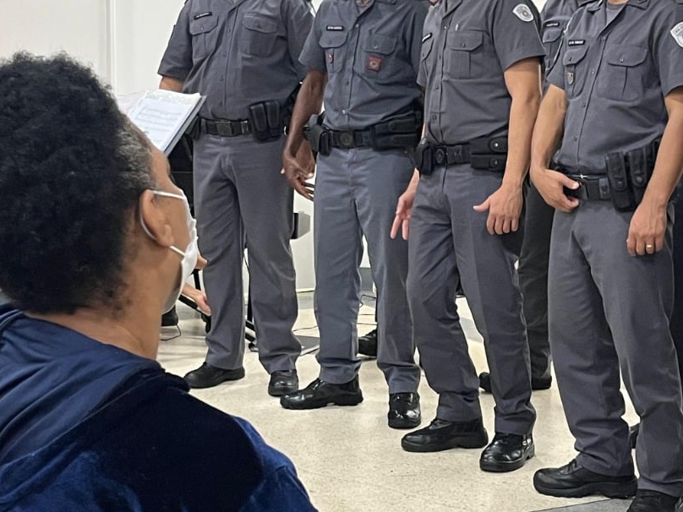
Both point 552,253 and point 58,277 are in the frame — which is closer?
point 58,277

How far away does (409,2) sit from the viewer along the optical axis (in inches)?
166

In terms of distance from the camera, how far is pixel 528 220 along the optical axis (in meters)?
4.67

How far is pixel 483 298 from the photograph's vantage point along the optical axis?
3.74 m

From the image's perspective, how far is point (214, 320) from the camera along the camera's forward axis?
4.77 m

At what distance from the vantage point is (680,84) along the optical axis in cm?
305

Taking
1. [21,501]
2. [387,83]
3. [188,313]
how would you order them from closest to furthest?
[21,501] → [387,83] → [188,313]

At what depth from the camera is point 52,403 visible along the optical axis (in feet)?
3.66

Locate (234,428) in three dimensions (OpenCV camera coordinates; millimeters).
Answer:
(-95, 153, 1095)

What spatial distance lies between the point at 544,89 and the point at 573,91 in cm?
24

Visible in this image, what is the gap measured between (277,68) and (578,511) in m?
2.10

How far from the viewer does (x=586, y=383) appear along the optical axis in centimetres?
345

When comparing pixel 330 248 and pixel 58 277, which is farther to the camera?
pixel 330 248

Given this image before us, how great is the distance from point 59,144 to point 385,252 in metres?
3.12

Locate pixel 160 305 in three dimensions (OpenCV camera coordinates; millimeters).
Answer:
(-187, 51, 1268)

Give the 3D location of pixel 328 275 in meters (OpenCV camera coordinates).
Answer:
(-0.05, 0.07, 4.47)

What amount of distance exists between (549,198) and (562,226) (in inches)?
4.4

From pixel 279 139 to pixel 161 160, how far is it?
11.1 ft

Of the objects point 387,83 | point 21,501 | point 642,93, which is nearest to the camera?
point 21,501

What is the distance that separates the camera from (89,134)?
117cm

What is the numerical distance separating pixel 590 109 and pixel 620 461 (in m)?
1.01

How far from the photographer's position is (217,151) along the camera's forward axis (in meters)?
4.63

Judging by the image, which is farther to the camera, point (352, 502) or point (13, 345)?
point (352, 502)
